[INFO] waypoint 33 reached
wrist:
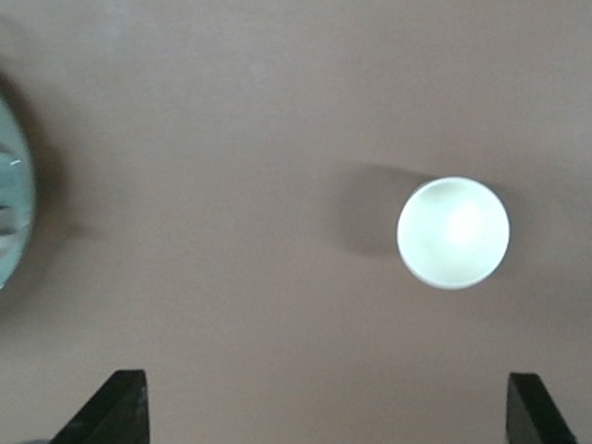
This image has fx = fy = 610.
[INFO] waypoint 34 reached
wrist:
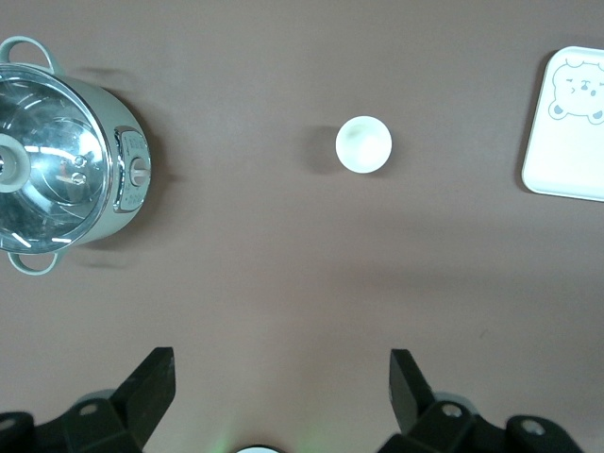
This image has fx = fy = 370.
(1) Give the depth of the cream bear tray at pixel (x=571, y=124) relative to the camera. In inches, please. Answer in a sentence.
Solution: Its depth is about 22.4 inches.
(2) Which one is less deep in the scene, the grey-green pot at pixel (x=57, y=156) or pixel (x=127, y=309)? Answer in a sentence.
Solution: The grey-green pot at pixel (x=57, y=156) sits closer.
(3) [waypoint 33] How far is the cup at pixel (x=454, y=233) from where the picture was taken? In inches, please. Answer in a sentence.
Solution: The depth is 16.7 inches.
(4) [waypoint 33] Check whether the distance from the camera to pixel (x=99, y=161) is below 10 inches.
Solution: no
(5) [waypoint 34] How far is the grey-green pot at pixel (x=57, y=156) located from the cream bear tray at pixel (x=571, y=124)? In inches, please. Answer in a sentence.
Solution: It's about 30.8 inches.
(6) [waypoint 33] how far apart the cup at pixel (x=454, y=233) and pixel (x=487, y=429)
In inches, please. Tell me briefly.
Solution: Looks like 8.1 inches.
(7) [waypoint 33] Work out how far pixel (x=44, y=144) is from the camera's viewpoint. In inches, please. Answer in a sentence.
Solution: I'd estimate 20.6 inches.
